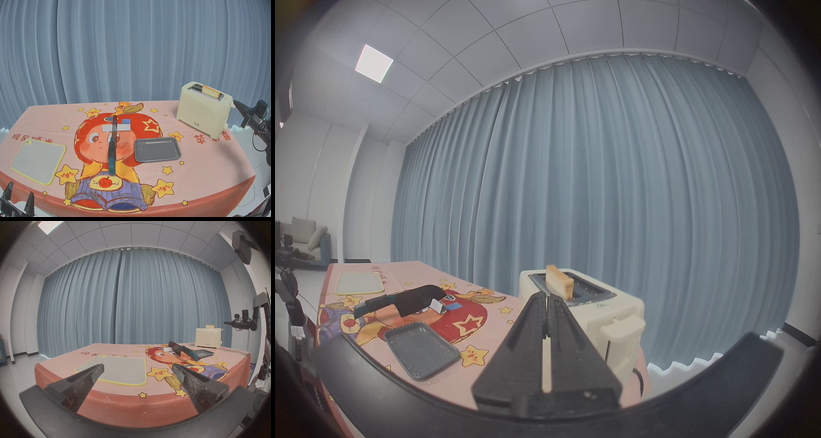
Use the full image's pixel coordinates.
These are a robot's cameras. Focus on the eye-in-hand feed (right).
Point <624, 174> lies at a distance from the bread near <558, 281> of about 910 mm.
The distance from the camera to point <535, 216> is 1053 mm.
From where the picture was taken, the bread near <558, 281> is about 186 mm away.
